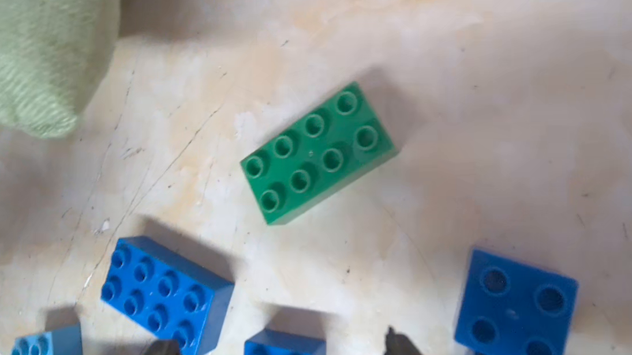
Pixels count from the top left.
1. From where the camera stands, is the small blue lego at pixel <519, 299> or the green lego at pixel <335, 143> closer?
The small blue lego.
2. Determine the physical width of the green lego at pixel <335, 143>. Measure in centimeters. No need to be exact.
3 centimeters.
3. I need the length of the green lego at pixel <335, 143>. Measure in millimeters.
62 millimeters.
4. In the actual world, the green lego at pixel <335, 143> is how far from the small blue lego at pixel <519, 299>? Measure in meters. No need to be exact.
0.08 meters.
